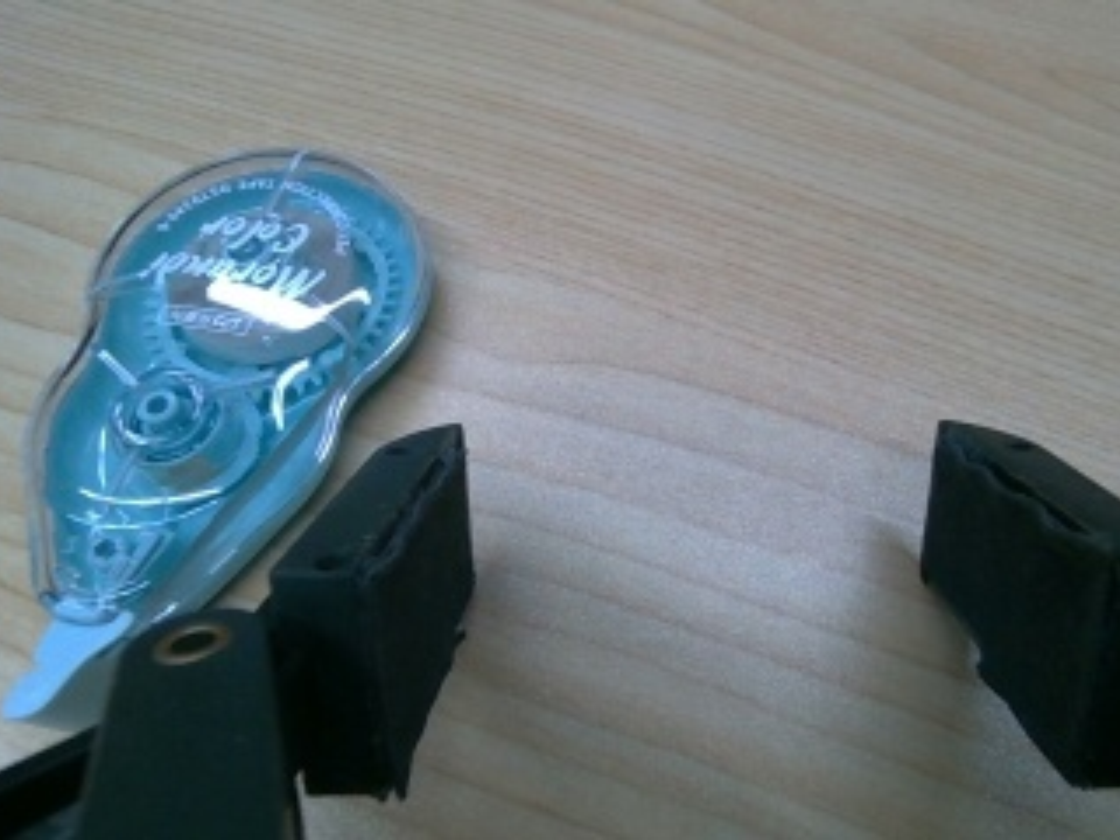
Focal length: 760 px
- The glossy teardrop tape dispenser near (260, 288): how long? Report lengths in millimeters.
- It's about 80 millimeters long.
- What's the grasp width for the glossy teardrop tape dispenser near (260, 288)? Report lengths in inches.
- Probably around 1.6 inches.
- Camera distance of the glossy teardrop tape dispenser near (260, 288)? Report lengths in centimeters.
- It's roughly 11.7 centimeters from the lens.
